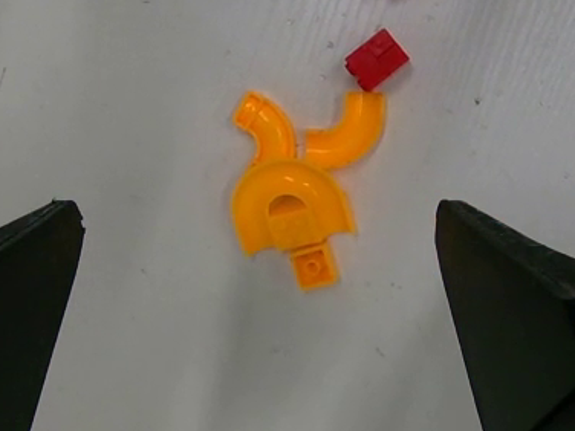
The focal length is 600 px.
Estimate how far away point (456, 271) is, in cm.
13.4
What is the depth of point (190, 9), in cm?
26.0
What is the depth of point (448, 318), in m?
0.24
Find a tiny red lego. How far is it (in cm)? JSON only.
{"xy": [380, 57], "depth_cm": 22.9}
